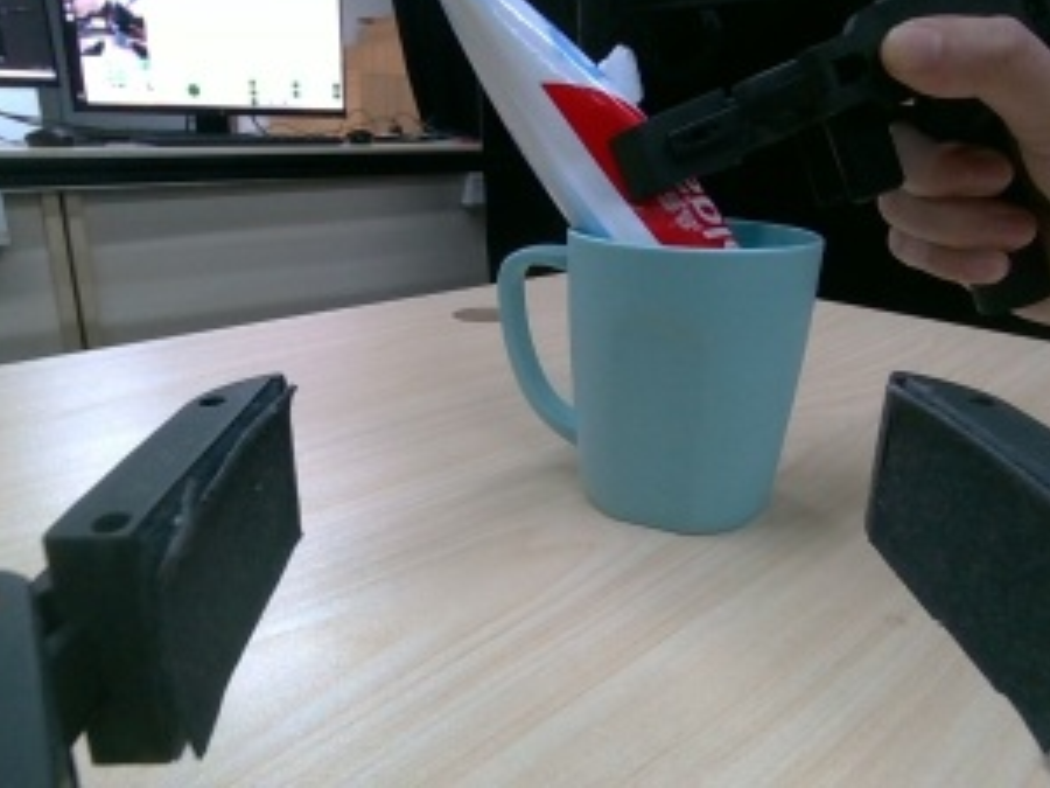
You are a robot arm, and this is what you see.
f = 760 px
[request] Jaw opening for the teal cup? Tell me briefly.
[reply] 10.0 cm or so.
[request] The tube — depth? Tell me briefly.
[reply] Close to 25.2 cm.
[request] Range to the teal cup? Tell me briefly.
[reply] Roughly 23.7 cm from the viewpoint.
